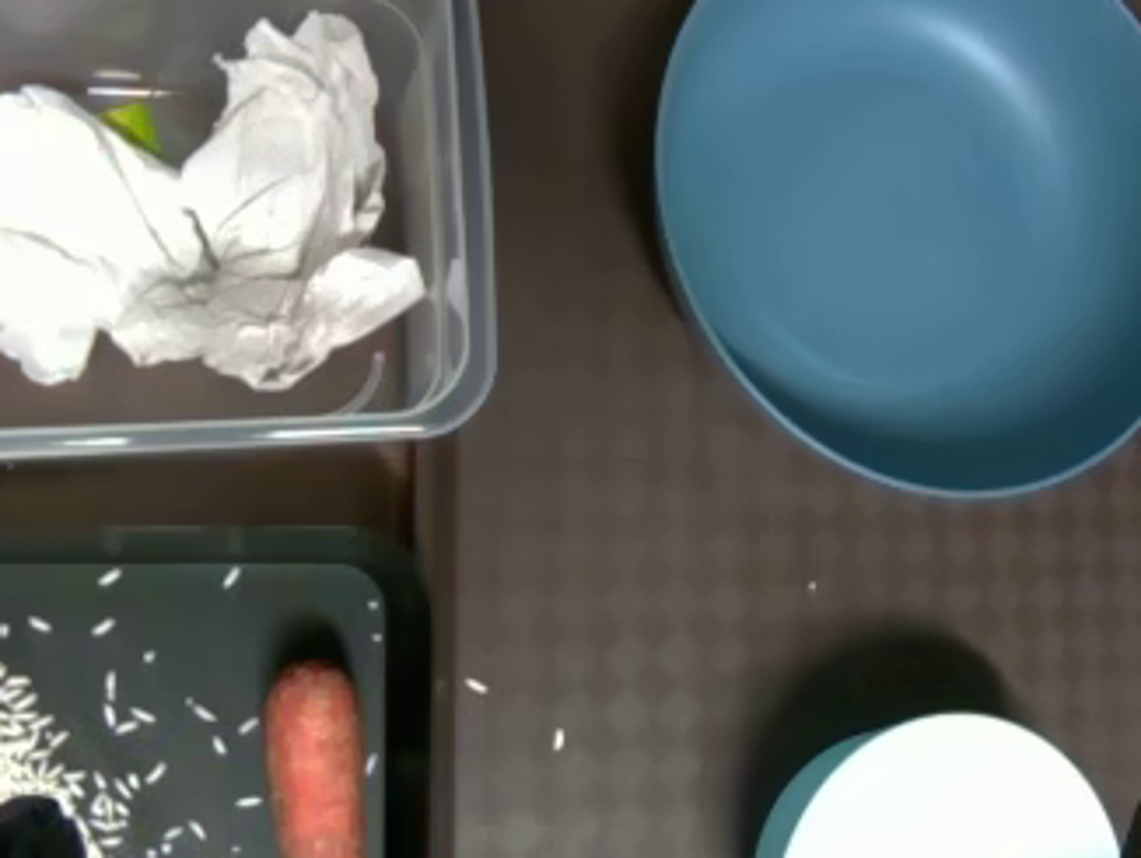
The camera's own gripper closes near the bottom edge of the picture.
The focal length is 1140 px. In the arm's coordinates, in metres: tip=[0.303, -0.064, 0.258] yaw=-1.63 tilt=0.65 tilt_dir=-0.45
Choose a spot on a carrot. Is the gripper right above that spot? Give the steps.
Carrot: at (316, 758)
Spot straight below the gripper: (355, 679)
Offset right in the picture ≈ -0.011 m
Offset up in the picture ≈ -0.021 m
Picture right, in the arm's axes = (cos(yaw), sin(yaw)) = (cos(-1.63), sin(-1.63)) = (-0.059, -0.998)
Picture up, in the arm's axes = (-sin(yaw), cos(yaw)) = (0.998, -0.059)
Move = offset right * picture right + offset up * picture up = -0.011 * (-0.059, -0.998) + (-0.021) * (0.998, -0.059) = (-0.020, 0.012) m
Goal = tip + move = (0.303, -0.064) + (-0.020, 0.012) = (0.283, -0.052) m
Length of the move = sqrt((-0.020)^2 + 0.012^2) = 0.023 m
Lined up (within 0.02 m)? 0.023 >= 0.02, so no
